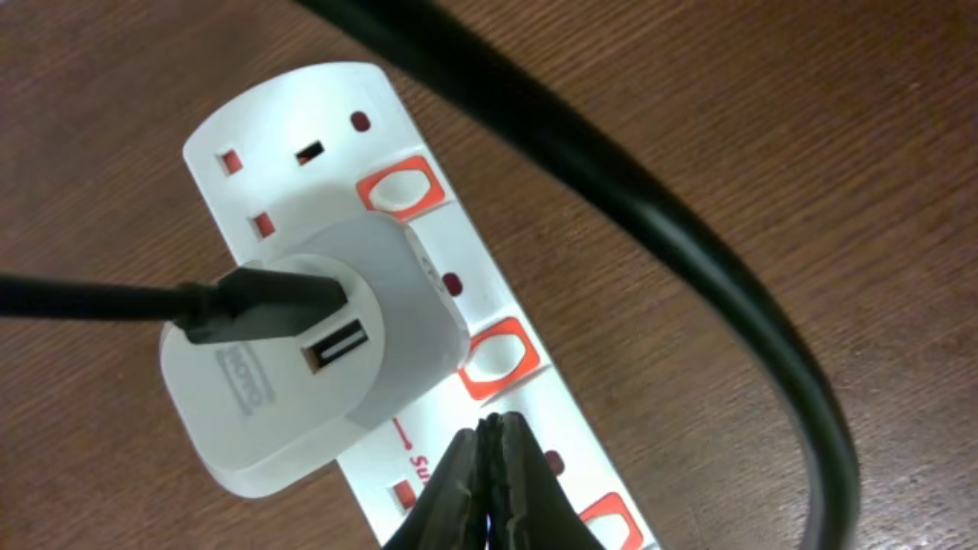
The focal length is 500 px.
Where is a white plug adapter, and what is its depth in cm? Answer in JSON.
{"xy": [280, 397], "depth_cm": 10.4}
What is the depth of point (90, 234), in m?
0.18
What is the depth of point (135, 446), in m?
0.17
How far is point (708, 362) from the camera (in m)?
0.15
